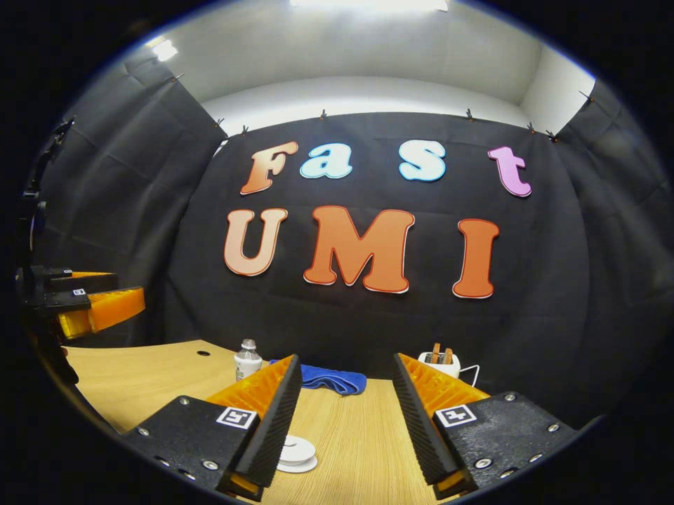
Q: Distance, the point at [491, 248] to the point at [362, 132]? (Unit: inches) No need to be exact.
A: Going straight from the point at [491, 248] to the point at [362, 132] covers 34 inches.
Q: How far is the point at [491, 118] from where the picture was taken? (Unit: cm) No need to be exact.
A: Looking through the camera, the point at [491, 118] is about 93 centimetres away.
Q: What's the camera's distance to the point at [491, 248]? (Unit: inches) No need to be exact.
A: Along the camera's viewing axis, the point at [491, 248] is 25 inches out.
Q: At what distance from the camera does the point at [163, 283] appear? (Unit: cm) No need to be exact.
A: The depth of the point at [163, 283] is 90 centimetres.
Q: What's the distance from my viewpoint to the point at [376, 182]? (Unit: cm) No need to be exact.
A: The z-distance from the camera to the point at [376, 182] is 85 centimetres.
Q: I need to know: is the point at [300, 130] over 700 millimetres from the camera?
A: Yes
